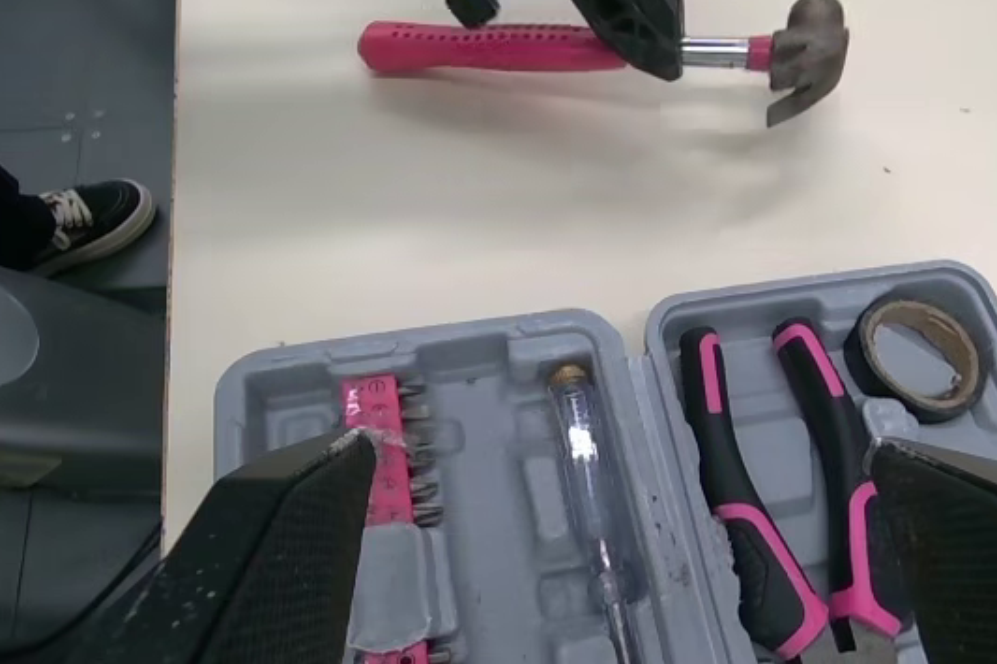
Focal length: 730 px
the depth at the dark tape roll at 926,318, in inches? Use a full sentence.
The camera is separated from the dark tape roll at 926,318 by 9.5in.
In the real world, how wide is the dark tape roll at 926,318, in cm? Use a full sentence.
The estimated width of the dark tape roll at 926,318 is 4.5cm.
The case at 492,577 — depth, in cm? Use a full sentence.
In this image, the depth of the case at 492,577 is roughly 20.2cm.
